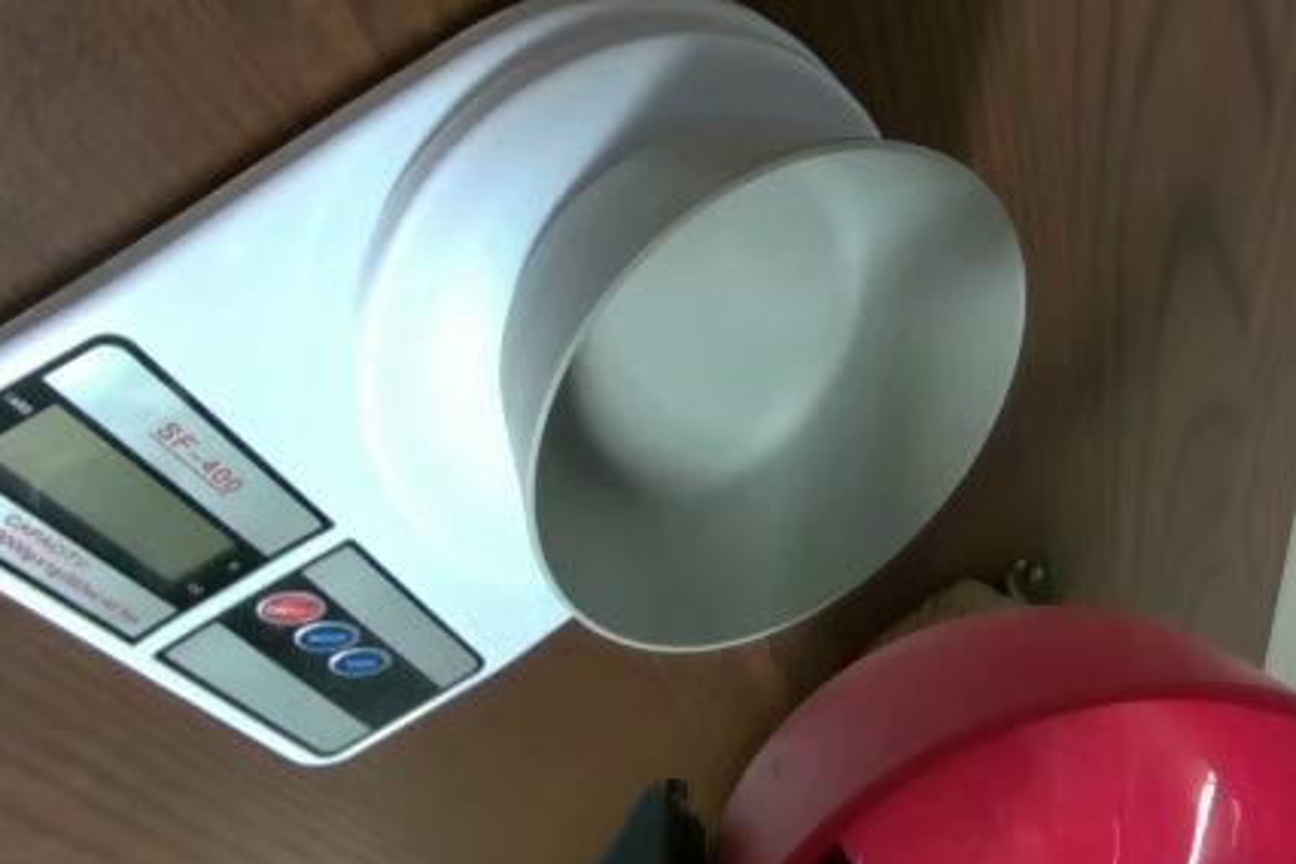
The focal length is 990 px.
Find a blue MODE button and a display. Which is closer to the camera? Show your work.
Blue MODE button: at (366, 661), depth ≈ 26.8 cm
Display: at (74, 473), depth ≈ 19.9 cm
Depths: 19.9 < 26.8
Closer: display
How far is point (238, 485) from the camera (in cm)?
21.6
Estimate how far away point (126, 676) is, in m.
0.254
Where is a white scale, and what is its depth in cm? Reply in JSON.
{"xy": [205, 457], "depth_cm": 20.9}
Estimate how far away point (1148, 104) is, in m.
0.328
